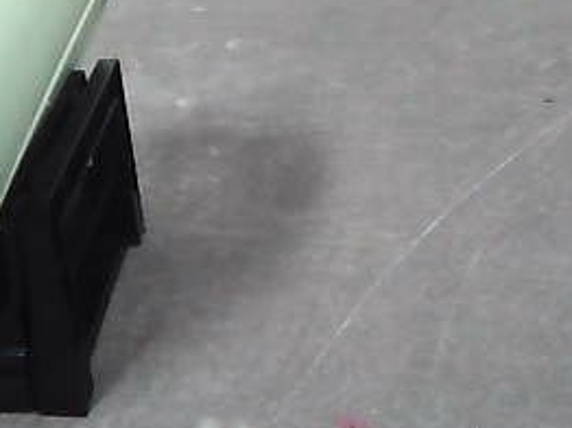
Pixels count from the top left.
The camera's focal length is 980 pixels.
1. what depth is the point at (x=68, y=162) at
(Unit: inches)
11.8 in
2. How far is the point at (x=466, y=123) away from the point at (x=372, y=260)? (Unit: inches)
5.0 in
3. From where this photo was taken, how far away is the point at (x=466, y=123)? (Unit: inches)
19.0 in
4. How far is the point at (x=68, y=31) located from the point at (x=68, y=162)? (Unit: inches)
2.1 in
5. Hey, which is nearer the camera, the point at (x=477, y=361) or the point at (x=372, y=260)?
the point at (x=477, y=361)
